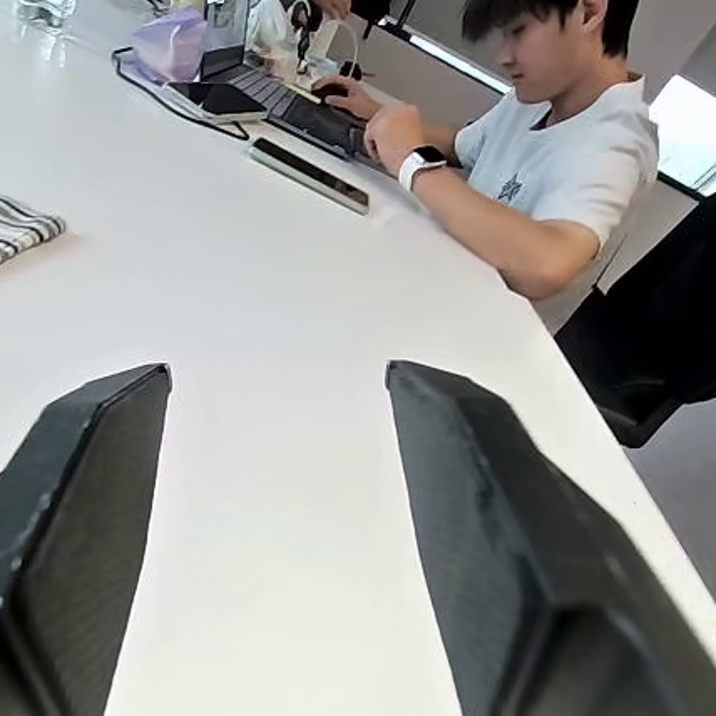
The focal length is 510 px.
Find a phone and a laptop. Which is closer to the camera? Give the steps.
Phone: at (266, 154), depth: about 56.1 cm
Laptop: at (327, 131), depth: about 81.3 cm
Compare the depths: 56.1 < 81.3
Answer: phone
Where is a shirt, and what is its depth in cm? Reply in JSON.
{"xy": [579, 171], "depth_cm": 69.3}
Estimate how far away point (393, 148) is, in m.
0.699
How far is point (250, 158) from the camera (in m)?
0.556
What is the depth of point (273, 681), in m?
0.161
